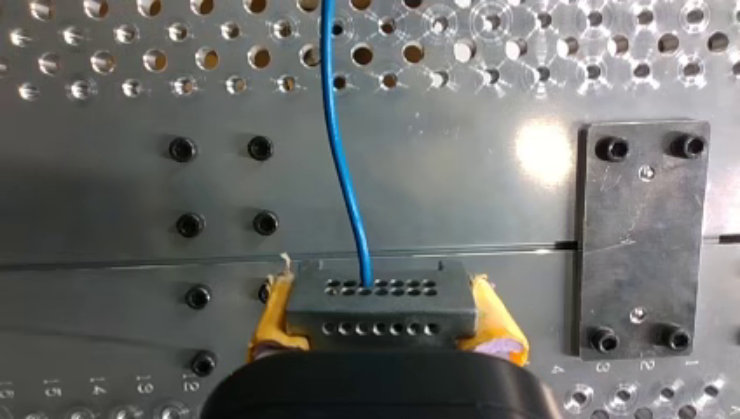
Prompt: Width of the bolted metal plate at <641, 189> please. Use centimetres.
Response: Around 5.0 centimetres.

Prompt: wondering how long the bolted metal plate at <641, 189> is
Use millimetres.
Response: Around 99 millimetres.

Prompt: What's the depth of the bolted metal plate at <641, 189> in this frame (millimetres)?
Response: Around 214 millimetres.

